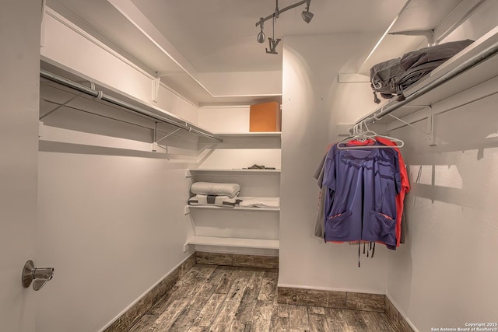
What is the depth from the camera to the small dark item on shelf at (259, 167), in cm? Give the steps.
Opposite edges: (246, 168), (275, 168)
Actual size across the view: about 36.7 cm
Size in the image = 275 - 246 = 29 px
Focal length: about 240 px
Distance from the camera = focal length * actual size / size in the image = 240 * 36.7 / 29 = 303.7 cm
